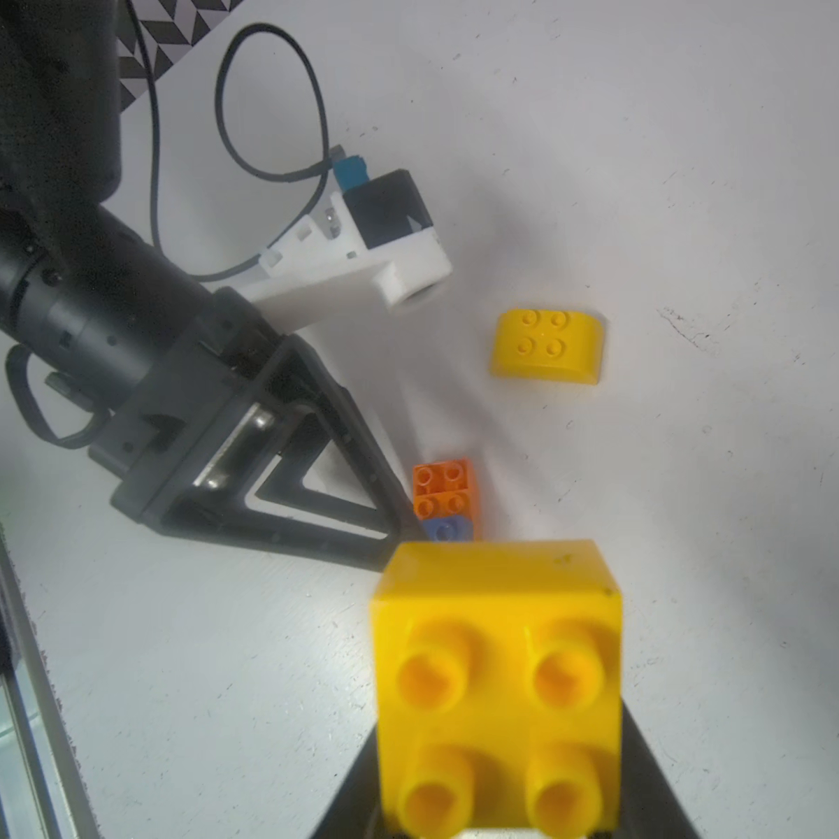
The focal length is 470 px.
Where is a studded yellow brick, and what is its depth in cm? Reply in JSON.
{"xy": [498, 621], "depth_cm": 6.4}
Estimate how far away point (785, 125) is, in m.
0.276
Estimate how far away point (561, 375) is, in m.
0.251
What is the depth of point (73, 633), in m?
0.284
